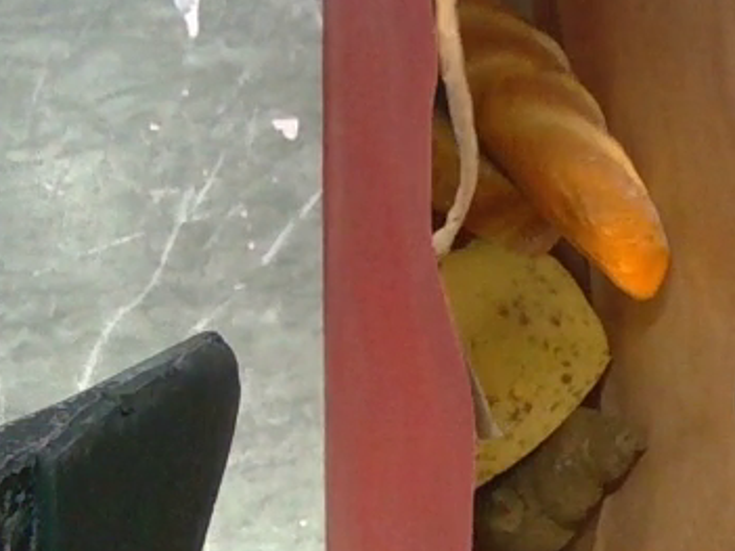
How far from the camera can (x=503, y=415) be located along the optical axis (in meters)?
0.362

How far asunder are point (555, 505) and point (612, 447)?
0.034m

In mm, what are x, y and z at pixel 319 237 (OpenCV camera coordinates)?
(-21, -19, 453)

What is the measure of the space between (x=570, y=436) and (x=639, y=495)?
37mm

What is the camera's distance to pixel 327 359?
0.436 metres

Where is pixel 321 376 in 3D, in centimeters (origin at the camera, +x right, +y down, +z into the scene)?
(-2.0, 4.8, 44.4)

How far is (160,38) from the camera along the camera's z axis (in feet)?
1.527

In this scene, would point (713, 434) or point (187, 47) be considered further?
point (187, 47)

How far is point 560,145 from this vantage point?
0.332m

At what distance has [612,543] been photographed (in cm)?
37.7

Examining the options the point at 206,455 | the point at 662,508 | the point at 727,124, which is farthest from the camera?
the point at 662,508

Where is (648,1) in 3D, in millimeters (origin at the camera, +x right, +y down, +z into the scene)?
(103, -101, 317)

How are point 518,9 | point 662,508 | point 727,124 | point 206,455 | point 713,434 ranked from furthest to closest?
point 518,9 → point 662,508 → point 713,434 → point 727,124 → point 206,455

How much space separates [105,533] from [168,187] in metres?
0.359

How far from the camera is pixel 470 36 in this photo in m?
0.388

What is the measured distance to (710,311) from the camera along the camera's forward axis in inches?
11.88

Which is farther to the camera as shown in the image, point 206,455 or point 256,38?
point 256,38

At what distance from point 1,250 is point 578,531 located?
0.961ft

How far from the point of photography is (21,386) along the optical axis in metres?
0.441

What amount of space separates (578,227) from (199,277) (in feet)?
0.665

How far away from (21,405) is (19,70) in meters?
0.159

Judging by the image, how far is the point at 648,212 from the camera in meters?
0.318

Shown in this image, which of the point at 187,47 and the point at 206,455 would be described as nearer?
the point at 206,455
